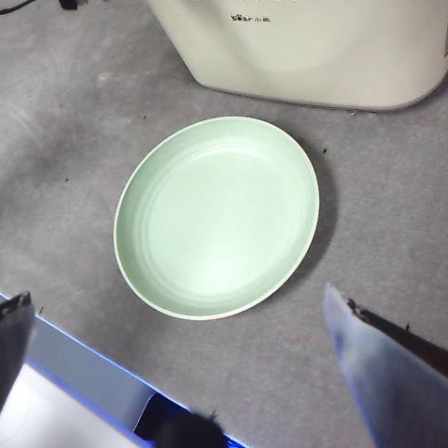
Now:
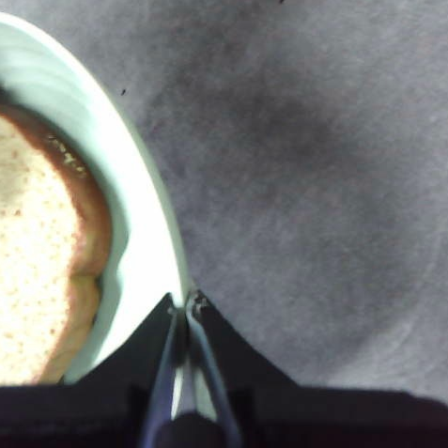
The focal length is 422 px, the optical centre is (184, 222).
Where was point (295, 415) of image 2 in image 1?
on the gripper
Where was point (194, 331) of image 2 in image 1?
on the gripper
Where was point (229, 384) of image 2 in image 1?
on the gripper
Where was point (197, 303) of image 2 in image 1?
on the gripper
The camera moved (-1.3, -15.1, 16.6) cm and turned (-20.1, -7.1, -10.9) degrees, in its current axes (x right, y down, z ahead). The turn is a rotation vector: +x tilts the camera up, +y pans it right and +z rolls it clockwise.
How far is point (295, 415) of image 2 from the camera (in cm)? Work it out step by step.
Same point in image 1: it moves with the camera, so can't triangulate
Depth by eye ≈ 5.5 cm
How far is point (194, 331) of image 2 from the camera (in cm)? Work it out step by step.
Same point in image 1: it moves with the camera, so can't triangulate
Depth by eye ≈ 10.6 cm
